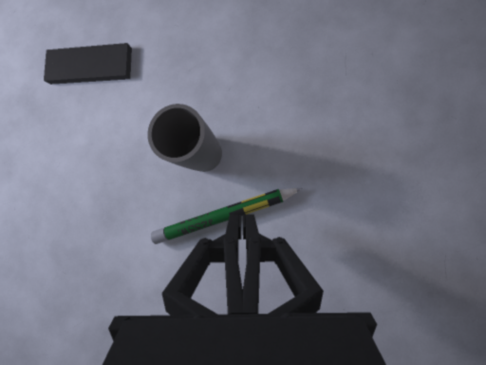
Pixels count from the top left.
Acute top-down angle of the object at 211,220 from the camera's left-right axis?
About 18 degrees
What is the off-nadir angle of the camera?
About 9 degrees
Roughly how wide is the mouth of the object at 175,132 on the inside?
About 3.4 centimeters
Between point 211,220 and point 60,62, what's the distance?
About 23.1 centimeters
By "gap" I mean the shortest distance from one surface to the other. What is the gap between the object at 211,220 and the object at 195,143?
About 3.6 centimeters
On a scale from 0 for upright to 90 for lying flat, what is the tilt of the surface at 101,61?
About 90 degrees
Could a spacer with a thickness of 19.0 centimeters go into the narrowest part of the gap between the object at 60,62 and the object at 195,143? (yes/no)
No
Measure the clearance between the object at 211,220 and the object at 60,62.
About 15.5 centimeters
